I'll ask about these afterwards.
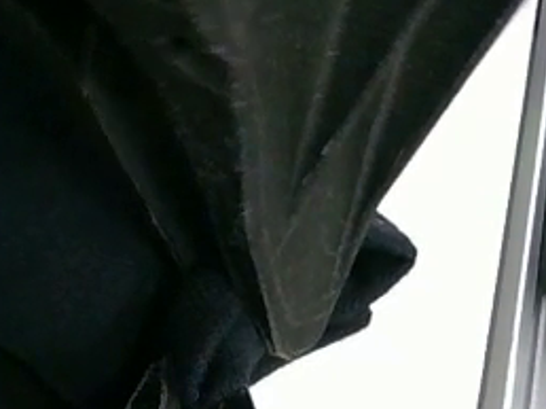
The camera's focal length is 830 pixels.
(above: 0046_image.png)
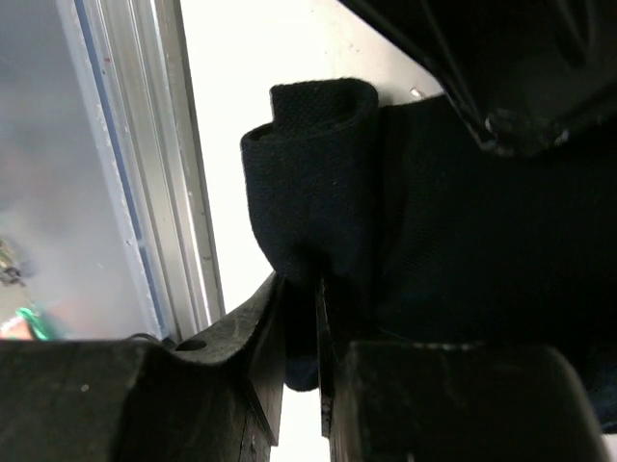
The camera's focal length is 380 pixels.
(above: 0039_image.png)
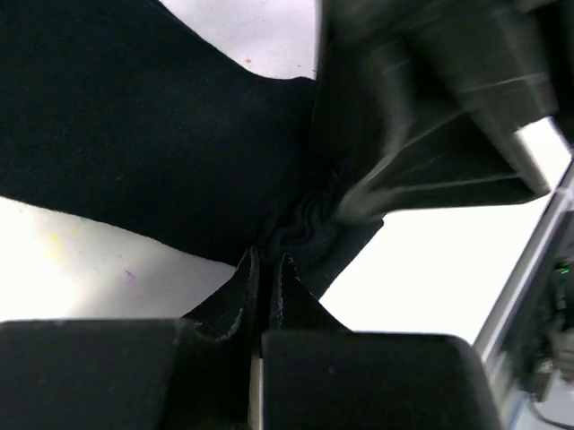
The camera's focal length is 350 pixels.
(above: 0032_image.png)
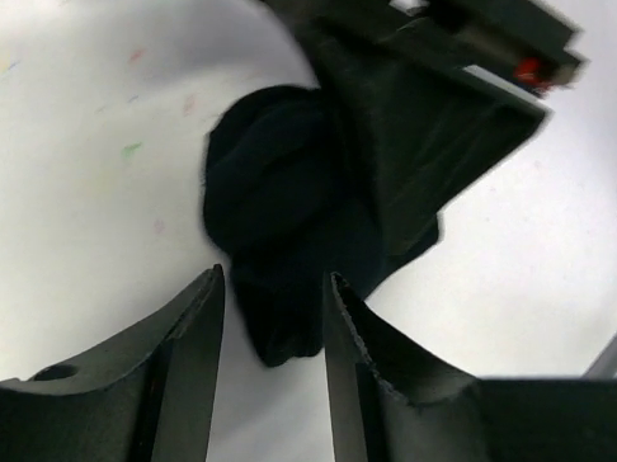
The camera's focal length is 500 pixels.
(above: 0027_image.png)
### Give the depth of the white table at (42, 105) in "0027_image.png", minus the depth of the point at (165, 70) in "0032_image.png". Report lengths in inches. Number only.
1.4

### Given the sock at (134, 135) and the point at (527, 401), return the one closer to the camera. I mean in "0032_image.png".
sock at (134, 135)

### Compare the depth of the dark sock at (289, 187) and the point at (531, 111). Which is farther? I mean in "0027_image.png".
dark sock at (289, 187)

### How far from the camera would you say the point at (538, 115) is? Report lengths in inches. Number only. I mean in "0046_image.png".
15.3

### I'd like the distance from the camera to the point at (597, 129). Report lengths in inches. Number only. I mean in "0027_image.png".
13.6

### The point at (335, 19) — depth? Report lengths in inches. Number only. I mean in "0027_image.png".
4.6

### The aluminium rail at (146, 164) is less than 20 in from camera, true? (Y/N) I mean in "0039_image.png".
Y.

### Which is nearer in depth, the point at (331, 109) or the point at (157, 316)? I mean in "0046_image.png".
point at (331, 109)

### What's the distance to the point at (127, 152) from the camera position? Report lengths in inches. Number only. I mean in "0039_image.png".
8.9

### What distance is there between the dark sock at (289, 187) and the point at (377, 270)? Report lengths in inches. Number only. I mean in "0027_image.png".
2.0

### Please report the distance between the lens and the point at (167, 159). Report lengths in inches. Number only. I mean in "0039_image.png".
8.1

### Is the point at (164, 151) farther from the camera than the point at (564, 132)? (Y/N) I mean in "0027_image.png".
N.

